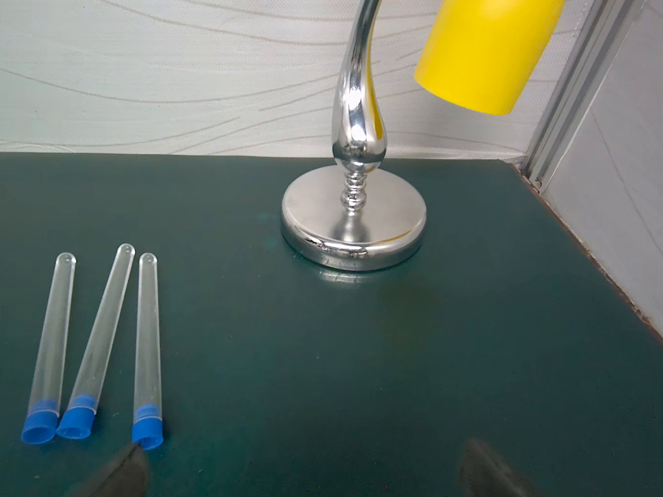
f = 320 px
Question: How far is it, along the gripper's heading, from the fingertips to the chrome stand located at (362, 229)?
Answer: Around 0.225 m

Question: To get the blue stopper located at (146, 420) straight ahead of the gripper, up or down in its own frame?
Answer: Down

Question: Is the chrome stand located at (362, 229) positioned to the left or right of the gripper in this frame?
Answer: Right

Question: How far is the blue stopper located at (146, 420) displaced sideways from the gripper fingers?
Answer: 0.094 m left

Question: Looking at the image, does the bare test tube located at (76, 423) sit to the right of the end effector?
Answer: No

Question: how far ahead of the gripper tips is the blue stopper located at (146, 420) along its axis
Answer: Around 0.071 m

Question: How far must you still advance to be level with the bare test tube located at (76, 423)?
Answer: Around 0.069 m

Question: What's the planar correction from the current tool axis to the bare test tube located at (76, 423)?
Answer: 0.133 m left; 0.067 m down

